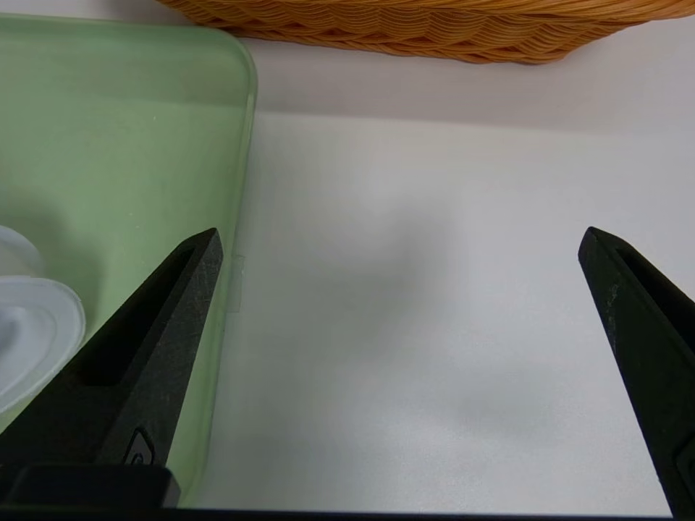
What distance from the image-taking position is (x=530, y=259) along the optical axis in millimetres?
250

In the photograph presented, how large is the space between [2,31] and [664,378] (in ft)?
1.223

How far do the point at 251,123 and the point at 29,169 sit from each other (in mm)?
129

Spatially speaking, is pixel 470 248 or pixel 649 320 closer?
pixel 649 320

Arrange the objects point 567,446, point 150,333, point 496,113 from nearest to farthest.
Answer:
point 150,333 < point 567,446 < point 496,113

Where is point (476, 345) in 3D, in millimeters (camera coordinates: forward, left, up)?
(241, -67, -44)

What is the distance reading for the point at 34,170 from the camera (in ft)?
0.882

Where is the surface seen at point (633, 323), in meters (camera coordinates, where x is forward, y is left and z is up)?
(0.090, -0.056, -0.012)

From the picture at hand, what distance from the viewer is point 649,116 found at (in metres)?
0.266

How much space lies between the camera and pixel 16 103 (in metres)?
0.279

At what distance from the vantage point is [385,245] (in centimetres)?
25.4

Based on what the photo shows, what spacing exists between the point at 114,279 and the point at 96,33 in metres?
0.153

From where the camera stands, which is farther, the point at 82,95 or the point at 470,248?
the point at 82,95

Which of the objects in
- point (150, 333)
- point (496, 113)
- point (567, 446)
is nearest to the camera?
point (150, 333)

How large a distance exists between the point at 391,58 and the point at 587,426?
0.230 metres

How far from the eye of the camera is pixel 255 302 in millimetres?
250

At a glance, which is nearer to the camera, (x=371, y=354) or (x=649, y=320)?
(x=649, y=320)

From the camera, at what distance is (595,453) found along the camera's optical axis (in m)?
0.227

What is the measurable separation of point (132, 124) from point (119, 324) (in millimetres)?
227

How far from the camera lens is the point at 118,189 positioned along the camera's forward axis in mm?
265

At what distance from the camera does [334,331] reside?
245mm

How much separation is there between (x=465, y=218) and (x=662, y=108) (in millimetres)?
136

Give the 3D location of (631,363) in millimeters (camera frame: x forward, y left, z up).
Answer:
(91, -56, -20)
